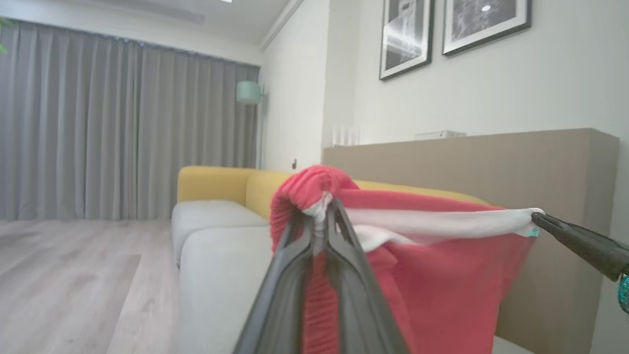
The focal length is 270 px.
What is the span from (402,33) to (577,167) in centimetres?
132.1

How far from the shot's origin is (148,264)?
183.2cm

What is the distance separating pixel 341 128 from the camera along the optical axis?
206.8 centimetres

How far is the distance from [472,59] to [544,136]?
68.6 cm

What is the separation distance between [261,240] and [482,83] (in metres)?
1.286

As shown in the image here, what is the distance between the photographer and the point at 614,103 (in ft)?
2.719

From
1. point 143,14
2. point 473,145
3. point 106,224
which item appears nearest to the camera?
point 473,145

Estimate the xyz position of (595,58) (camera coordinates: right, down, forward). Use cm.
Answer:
(97.2, -41.1, 88.2)

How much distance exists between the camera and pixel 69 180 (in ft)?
9.537

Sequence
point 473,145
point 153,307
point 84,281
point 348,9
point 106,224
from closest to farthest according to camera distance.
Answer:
point 473,145 < point 153,307 < point 84,281 < point 348,9 < point 106,224

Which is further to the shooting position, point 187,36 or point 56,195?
point 187,36

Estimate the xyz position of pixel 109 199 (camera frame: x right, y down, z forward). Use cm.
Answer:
(-236.1, 25.8, 306.3)

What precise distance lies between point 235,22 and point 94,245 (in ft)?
9.134

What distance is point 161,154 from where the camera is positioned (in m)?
3.297

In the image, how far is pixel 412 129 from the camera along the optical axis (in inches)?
64.15

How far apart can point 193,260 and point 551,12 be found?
1736 millimetres

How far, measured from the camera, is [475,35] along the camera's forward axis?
1.272 metres

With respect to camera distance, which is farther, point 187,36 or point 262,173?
point 187,36

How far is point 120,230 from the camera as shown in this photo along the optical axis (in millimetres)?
2626

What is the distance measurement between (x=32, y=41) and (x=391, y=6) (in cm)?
360.7

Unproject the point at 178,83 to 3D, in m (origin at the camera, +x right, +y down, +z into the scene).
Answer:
(-1.689, -1.158, 3.367)

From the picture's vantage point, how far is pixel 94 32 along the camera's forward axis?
9.576 ft
